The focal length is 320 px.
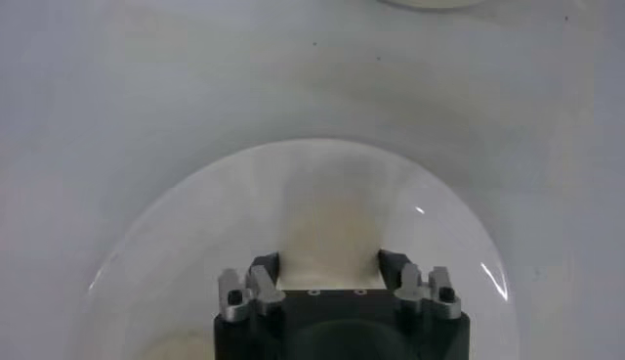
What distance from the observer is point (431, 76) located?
0.825ft

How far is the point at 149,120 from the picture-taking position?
0.22 metres

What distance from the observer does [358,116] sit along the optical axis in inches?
9.51

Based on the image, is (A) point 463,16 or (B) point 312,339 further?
(A) point 463,16

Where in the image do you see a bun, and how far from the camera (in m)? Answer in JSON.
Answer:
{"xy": [327, 230], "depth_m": 0.245}

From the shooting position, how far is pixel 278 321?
144 mm

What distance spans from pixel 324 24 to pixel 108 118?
0.16 meters

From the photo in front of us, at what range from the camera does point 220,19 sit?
22.3cm

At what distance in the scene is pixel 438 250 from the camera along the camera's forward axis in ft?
0.78

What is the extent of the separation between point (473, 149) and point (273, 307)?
0.666ft

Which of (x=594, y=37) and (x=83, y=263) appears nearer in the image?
(x=83, y=263)

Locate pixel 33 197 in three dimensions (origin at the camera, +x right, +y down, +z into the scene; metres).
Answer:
(-0.181, 0.007, 0.204)

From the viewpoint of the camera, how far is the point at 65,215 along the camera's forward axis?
207 mm

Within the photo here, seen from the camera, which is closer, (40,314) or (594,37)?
(40,314)

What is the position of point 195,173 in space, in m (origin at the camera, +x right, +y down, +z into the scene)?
(-0.076, -0.008, 0.205)

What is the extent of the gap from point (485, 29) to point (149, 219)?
290mm

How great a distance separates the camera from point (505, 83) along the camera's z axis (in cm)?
26.3

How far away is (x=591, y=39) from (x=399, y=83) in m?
0.18
